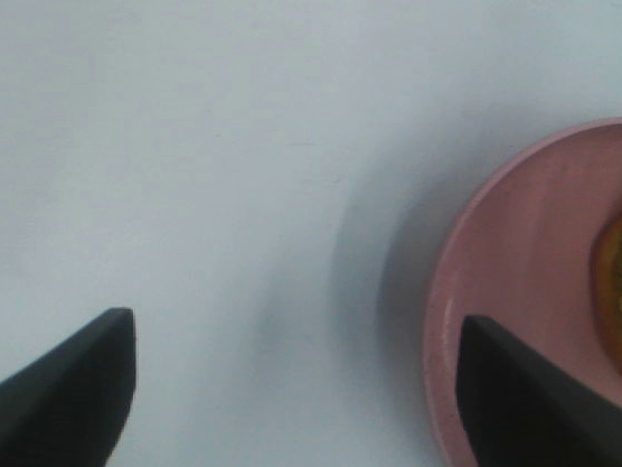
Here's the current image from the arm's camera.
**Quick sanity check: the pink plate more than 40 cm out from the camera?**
No

